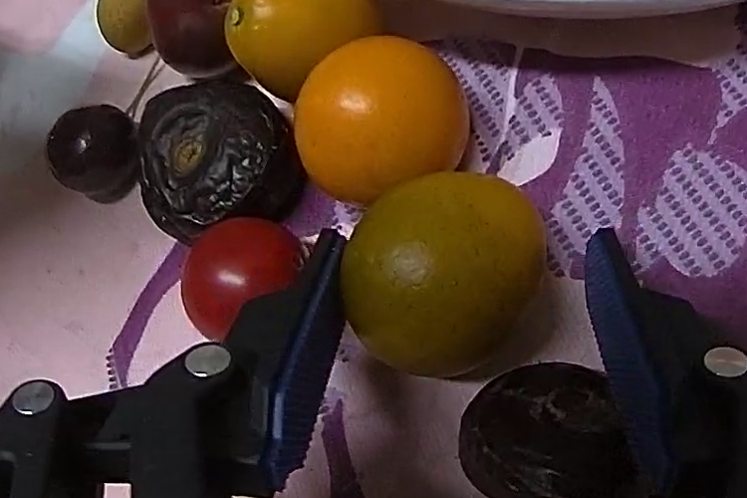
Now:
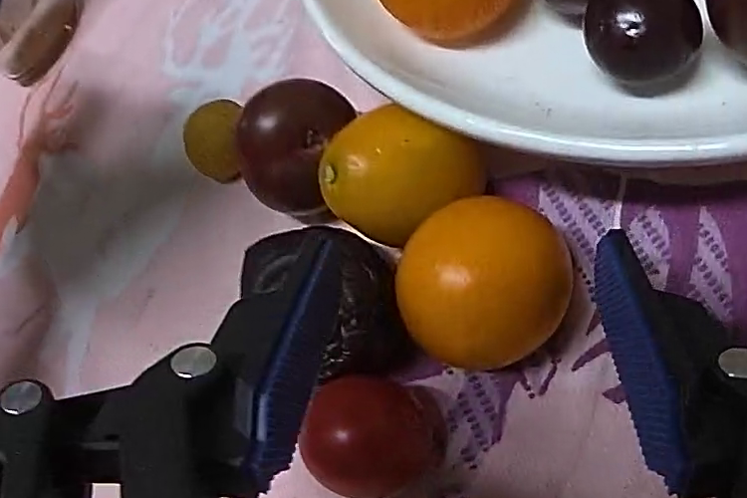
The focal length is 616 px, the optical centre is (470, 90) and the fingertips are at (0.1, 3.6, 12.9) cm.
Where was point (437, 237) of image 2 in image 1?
[336, 70]
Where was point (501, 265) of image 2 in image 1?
[398, 92]
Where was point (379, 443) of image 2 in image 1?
[263, 283]
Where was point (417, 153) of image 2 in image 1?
[321, 0]
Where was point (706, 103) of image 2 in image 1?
out of view
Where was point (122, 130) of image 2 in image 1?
[36, 16]
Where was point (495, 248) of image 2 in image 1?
[392, 78]
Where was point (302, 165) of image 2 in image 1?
[209, 20]
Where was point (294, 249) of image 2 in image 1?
[196, 98]
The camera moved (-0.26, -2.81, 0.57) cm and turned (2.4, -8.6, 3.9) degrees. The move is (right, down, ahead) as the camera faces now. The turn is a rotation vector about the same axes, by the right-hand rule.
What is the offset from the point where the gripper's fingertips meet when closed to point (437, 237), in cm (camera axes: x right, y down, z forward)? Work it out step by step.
In image 1: (336, 70)
Lens distortion: small
Corrected for the turn = (336, 70) rotated by (-2.4, 8.6, -3.9) degrees = (430, 102)
Shift in y = 102 - 237 = -135 px
Pixels from centre = 102 - 90 = 12 px
Depth = (focal length * move down - pixels from centre * move ahead) / shift = (616 * (-2.81) - 12 * 0.57) / (-135) = (-1730.96 - 6.84) / (-135) = -1737.8 / (-135) = 12.9 cm
Right of the camera = (x - centre x) * depth / focal length = (437 - 470) * 12.9 / 616 = -0.7 cm
Down from the camera = (y - centre y) * depth / focal length = (237 - 90) * 12.9 / 616 = 3.1 cm
Offset = (right, down, depth) - fingertips = (-0.7, 3.1, 12.9) - (0.1, 3.6, 12.9) = (-0.8, -0.5, 0.0) cm
Between the fingers? yes
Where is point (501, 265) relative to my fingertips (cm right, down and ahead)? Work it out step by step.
In image 1: (398, 92)
Lens distortion: small
Corrected for the turn = (398, 92) rotated by (-2.4, 8.6, -3.9) degrees = (492, 119)
Shift in y = 119 - 265 = -146 px
Pixels from centre = 119 - 90 = 29 px
Depth = (focal length * move down - pixels from centre * move ahead) / shift = (616 * (-2.81) - 29 * 0.57) / (-146) = (-1730.96 - 16.53) / (-146) = -1747.49 / (-146) = 12.0 cm
Right of the camera = (x - centre x) * depth / focal length = (501 - 470) * 12.0 / 616 = 0.6 cm
Down from the camera = (y - centre y) * depth / focal length = (265 - 90) * 12.0 / 616 = 3.4 cm
Offset = (right, down, depth) - fingertips = (0.6, 3.4, 12.0) - (0.1, 3.6, 12.9) = (0.5, -0.2, -0.9) cm
Between the fingers? yes
